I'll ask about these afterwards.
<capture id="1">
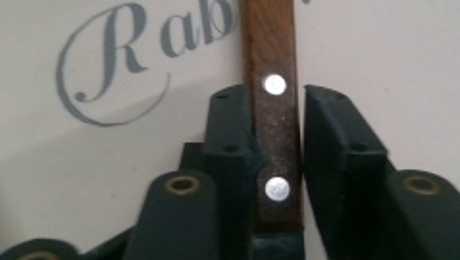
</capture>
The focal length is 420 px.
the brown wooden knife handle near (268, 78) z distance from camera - 97 mm
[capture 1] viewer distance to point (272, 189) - 95 mm
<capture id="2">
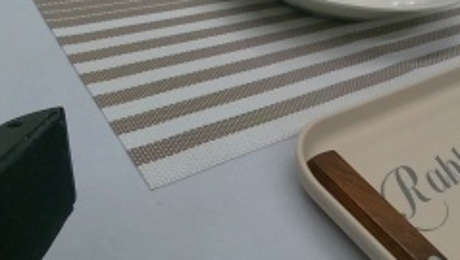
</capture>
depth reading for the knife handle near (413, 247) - 150 mm
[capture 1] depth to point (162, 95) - 114 mm
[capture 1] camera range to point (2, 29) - 107 mm
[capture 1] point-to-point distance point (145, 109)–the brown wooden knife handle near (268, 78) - 35 mm
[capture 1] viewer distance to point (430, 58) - 142 mm
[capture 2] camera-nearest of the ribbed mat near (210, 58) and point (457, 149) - Point (457, 149)
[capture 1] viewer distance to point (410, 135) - 131 mm
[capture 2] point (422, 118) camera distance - 230 mm
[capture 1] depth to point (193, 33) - 121 mm
